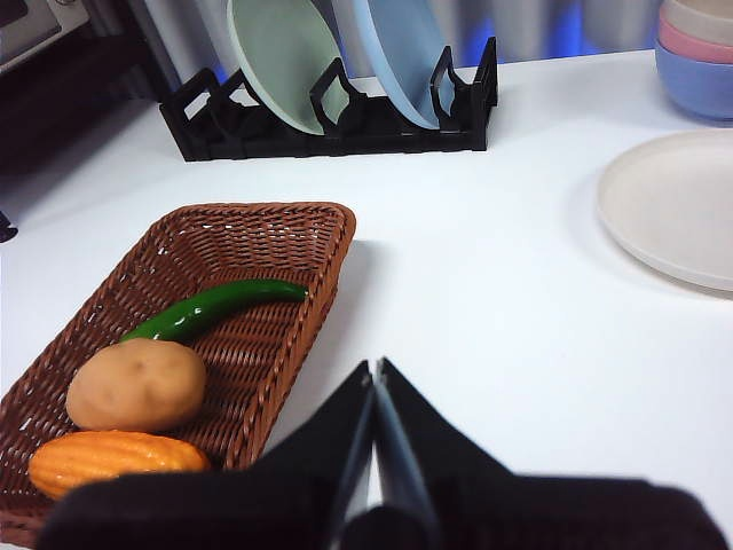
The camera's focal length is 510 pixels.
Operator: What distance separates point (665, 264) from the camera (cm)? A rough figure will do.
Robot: 37 cm
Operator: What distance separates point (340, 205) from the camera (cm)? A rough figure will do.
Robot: 43 cm
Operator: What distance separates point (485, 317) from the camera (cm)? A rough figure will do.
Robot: 40 cm
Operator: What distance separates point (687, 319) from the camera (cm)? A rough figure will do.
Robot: 36 cm
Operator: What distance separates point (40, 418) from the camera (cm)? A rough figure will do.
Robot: 35 cm
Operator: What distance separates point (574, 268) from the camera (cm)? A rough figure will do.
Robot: 42 cm
